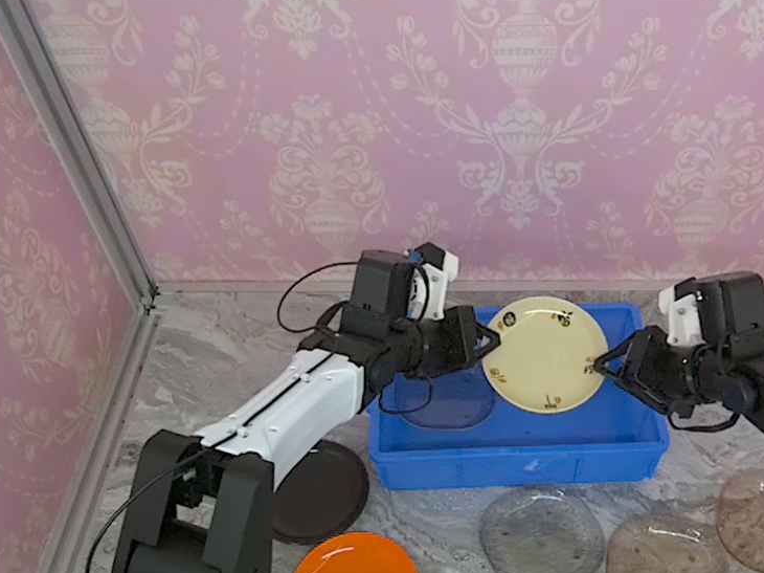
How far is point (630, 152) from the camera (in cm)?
108.0
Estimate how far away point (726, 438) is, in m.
1.06
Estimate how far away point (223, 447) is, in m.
0.55
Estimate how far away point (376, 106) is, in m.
1.02
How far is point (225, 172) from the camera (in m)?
1.11
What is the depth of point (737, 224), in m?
1.18
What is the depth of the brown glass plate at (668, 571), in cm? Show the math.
Opposite edges: (603, 571), (733, 571)
True size ≈ 15.4 cm
Size in the image = 733 - 603 = 130 px
Focal length ≈ 780 px
Depth = focal length · true size / size in the image = 780 · 15.4 / 130 = 92.4 cm
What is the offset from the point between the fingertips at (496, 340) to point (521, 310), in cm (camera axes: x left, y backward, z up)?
-3.1, -0.8, 3.7
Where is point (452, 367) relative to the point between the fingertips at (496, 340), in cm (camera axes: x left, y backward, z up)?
5.1, 9.0, -3.1
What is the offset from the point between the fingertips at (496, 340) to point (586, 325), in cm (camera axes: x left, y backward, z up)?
-10.9, 0.0, 1.9
